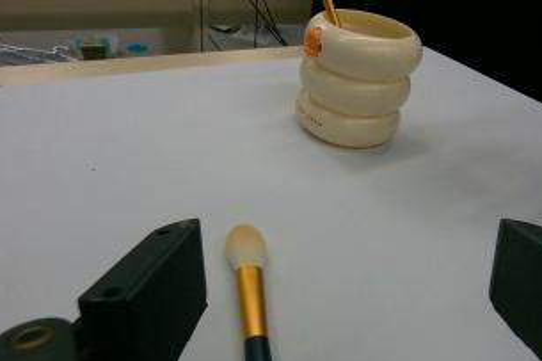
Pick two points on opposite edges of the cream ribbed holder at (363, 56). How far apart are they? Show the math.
Real size ~ 9.7 cm
Edges: (301, 68), (409, 90)
Size in pixels = sqrt((409 - 301)**2 + (90 - 68)**2) = 110 px
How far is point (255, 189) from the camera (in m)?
0.296
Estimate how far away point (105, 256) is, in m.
0.225
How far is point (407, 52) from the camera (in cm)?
31.4
